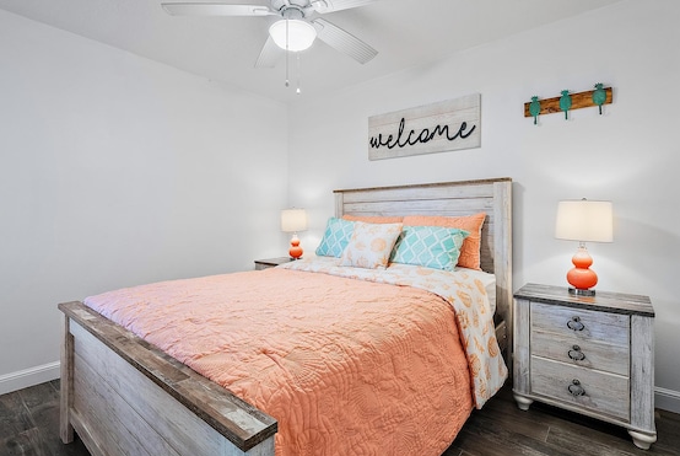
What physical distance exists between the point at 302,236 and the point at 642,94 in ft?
10.2

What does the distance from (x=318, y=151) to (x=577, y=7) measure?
247 cm

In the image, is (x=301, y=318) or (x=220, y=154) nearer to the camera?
(x=301, y=318)

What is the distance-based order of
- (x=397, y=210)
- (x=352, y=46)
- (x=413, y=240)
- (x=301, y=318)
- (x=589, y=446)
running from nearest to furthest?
(x=301, y=318) < (x=589, y=446) < (x=352, y=46) < (x=413, y=240) < (x=397, y=210)

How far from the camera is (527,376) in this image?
80.2 inches

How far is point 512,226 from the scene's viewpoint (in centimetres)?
257

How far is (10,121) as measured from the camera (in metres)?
2.35

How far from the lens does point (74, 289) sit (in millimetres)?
2633

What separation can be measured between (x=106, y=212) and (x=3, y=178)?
615mm

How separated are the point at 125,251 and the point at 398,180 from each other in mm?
2373

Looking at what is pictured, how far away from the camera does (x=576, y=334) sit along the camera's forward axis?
1896 mm

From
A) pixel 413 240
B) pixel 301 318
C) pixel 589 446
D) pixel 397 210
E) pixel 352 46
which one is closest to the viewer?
pixel 301 318

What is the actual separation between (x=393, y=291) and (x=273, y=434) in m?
1.16

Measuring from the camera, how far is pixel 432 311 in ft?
5.41

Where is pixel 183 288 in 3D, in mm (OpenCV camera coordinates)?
(-869, 334, 1979)

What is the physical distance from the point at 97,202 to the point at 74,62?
103 centimetres

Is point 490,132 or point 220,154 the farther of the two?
point 220,154

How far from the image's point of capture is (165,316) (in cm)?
146

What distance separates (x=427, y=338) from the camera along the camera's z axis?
152cm

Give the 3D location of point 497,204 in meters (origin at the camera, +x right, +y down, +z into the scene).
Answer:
(1.14, -0.17, 2.55)

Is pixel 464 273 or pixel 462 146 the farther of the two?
pixel 462 146

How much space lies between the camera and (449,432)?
156 centimetres

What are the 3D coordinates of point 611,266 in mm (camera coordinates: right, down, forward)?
(1711, 239, 2207)
